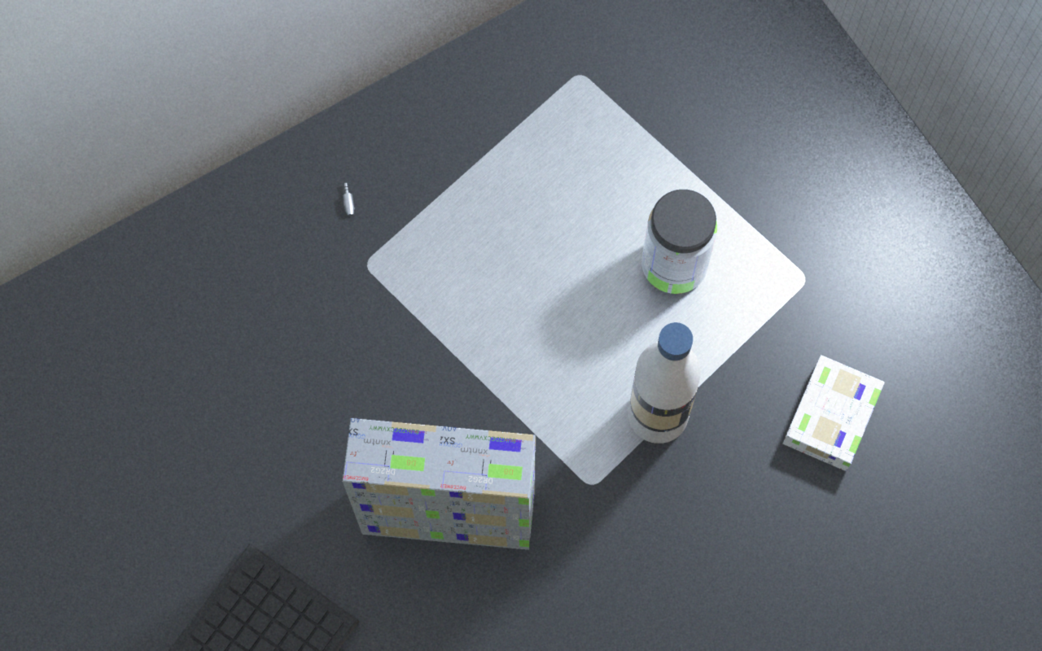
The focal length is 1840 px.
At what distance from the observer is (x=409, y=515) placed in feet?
5.548

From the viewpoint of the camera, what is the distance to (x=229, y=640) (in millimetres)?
1736

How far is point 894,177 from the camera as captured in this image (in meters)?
1.910

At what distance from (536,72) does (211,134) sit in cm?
60.1

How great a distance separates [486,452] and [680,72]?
55.2 centimetres

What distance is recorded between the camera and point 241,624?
174.1 centimetres

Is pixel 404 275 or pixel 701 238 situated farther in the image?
pixel 404 275

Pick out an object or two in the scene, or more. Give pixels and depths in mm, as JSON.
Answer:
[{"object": "jar", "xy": [679, 241], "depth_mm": 1755}, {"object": "plug", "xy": [348, 202], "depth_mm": 1892}]

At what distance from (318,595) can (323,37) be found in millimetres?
849

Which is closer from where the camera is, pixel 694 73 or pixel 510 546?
pixel 510 546

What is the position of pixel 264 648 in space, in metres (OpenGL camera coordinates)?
(-0.242, -0.304, -1.733)

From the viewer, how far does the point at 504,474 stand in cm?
159.4

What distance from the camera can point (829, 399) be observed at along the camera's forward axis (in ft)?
5.905

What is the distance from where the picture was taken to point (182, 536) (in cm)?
178.7

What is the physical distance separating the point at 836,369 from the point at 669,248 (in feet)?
0.688

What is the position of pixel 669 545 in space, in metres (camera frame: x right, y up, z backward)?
(0.144, -0.213, -1.782)

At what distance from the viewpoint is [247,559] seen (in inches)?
69.36

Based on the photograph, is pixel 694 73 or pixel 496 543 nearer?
pixel 496 543
